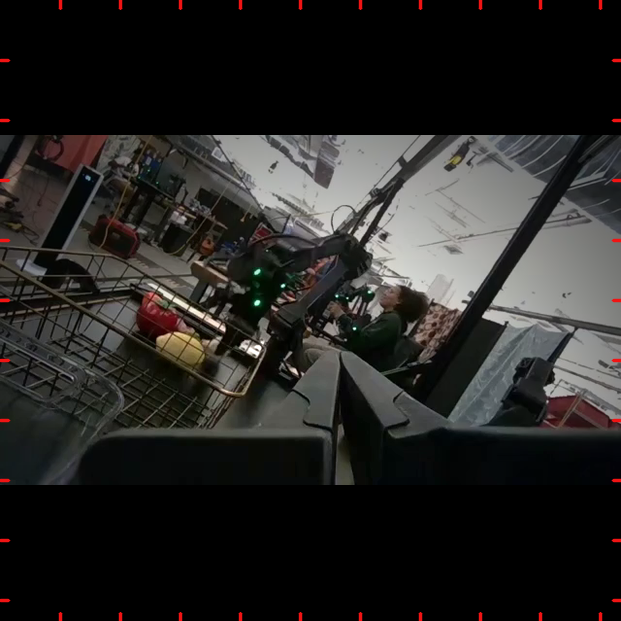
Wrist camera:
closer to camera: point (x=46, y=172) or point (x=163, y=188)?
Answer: Point (x=46, y=172)
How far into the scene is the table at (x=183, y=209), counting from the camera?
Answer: 4.68 m
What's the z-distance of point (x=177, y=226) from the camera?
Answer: 4.79 m
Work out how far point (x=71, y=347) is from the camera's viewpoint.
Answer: 0.44 m
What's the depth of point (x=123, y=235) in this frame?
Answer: 3.81 m
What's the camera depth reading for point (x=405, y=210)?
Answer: 4.45 m
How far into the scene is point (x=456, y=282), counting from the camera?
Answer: 4.42 m
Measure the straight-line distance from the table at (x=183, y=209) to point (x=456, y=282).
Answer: 4.14 m
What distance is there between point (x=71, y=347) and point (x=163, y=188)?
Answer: 4.88 m
